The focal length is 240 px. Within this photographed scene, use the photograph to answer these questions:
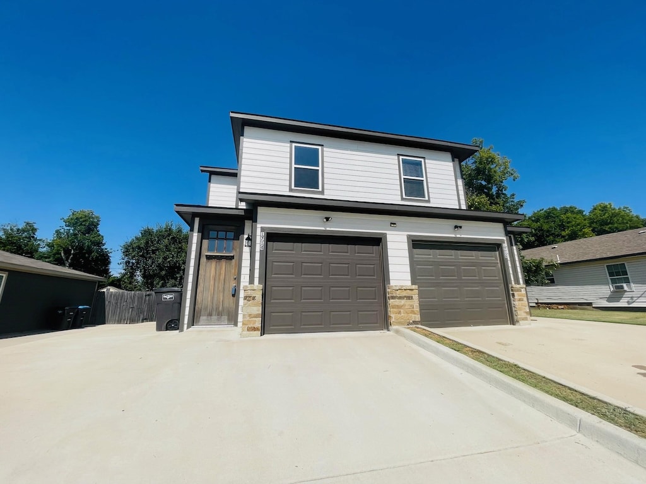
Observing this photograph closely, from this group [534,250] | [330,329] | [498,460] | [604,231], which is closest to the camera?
[498,460]

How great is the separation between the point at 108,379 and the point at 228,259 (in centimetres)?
406

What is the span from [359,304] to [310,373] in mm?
2691

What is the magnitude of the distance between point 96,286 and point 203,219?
33.9ft

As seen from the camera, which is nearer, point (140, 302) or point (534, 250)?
point (140, 302)

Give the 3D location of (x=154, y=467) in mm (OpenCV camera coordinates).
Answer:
(-1226, 1638, 1776)

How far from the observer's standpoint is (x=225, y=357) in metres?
3.92

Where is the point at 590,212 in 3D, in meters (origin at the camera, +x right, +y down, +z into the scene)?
(38.10, -4.27, 34.88)

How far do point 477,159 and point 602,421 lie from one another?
75.1ft

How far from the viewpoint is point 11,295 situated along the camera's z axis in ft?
26.6

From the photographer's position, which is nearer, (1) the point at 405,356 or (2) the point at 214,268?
(1) the point at 405,356

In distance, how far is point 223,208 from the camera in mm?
6602

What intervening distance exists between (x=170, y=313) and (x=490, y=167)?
24.3m

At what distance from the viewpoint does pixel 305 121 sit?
7254mm

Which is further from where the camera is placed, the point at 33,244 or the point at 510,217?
the point at 33,244

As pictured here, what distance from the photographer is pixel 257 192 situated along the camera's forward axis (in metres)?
6.64

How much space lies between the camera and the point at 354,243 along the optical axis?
246 inches

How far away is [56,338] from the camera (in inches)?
242

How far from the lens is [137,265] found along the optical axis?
17953mm

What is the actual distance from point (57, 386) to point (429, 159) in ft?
31.6

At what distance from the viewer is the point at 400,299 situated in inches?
233

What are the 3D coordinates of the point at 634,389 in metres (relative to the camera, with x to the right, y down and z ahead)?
(3.51, 1.66, 2.75)

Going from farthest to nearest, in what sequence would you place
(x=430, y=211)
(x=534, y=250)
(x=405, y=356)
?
(x=534, y=250) → (x=430, y=211) → (x=405, y=356)
